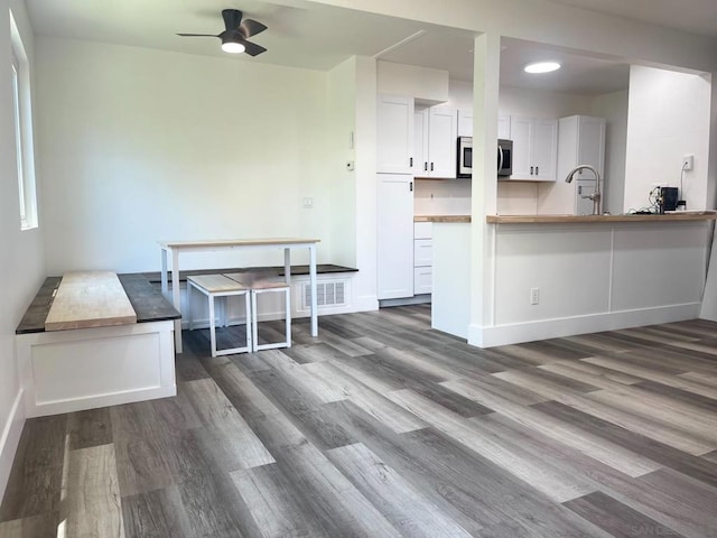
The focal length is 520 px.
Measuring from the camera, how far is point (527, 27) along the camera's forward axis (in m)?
3.81

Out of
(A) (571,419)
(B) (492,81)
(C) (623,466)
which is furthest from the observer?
(B) (492,81)

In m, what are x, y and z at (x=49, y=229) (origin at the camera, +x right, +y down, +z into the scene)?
(-2.73, -0.35, 4.56)

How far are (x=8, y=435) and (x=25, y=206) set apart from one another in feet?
7.53

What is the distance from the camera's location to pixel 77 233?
4668 mm

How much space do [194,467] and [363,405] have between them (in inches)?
37.4

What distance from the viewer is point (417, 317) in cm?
504

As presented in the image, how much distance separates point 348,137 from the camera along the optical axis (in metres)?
5.27

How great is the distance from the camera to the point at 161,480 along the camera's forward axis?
1.95 m

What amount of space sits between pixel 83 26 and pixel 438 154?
3646 millimetres

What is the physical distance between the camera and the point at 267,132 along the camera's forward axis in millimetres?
5383

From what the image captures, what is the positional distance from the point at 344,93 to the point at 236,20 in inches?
63.3

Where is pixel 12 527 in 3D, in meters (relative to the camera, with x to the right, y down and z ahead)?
(-1.10, 0.82, 1.63)

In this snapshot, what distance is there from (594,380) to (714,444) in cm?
86

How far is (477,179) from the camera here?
3762 mm

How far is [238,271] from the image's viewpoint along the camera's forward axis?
16.7 feet

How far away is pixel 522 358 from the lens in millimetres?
3553

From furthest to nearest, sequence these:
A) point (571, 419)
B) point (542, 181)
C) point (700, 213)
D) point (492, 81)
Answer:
1. point (542, 181)
2. point (700, 213)
3. point (492, 81)
4. point (571, 419)

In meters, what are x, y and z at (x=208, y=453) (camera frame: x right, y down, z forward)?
(-0.63, 0.78, 2.17)

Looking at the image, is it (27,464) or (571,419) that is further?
(571,419)

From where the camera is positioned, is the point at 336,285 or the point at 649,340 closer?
the point at 649,340

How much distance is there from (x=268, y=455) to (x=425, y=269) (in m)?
3.82

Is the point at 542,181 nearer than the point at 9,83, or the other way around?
the point at 9,83
